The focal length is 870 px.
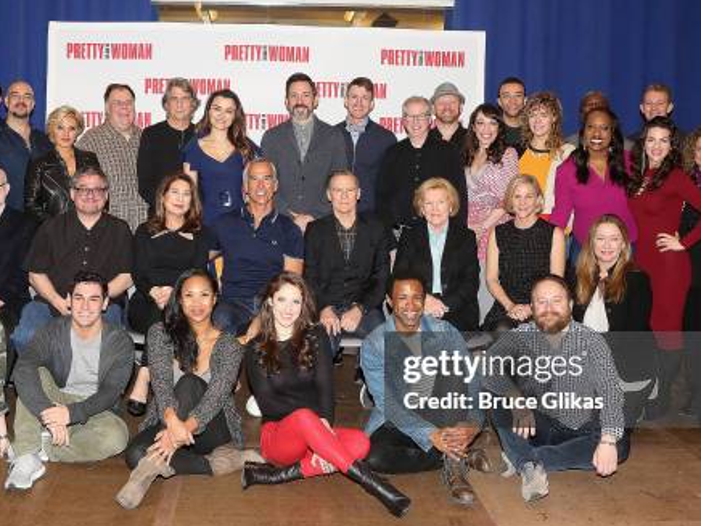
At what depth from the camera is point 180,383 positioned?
4.00 metres

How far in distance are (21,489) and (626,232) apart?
3.26m

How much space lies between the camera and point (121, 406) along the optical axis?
472 cm

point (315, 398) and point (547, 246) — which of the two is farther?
point (547, 246)

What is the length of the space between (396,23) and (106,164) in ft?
8.92

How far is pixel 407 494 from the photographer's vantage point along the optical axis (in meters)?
3.84

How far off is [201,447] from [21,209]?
7.25 ft

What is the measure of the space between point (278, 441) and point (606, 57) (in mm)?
5008

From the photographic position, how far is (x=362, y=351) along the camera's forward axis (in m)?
4.31

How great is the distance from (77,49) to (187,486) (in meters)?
3.98

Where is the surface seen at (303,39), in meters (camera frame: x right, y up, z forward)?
(-0.37, 1.72, 6.70)

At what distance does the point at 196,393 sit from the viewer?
13.1 feet

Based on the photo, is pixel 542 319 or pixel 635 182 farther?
pixel 635 182

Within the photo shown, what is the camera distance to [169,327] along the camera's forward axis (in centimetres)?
413

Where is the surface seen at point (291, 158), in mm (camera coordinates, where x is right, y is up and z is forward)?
(-376, 667, 5552)

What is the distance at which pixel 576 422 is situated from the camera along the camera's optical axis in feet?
13.7

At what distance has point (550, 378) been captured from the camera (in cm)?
418

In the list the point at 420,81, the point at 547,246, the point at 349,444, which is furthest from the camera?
the point at 420,81

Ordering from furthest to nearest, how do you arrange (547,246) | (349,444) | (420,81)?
(420,81) > (547,246) > (349,444)

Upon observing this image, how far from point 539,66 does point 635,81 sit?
2.71 feet

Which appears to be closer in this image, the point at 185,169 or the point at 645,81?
the point at 185,169

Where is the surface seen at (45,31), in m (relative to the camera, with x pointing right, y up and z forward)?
(-2.50, 1.90, 7.02)

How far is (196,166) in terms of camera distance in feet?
17.6
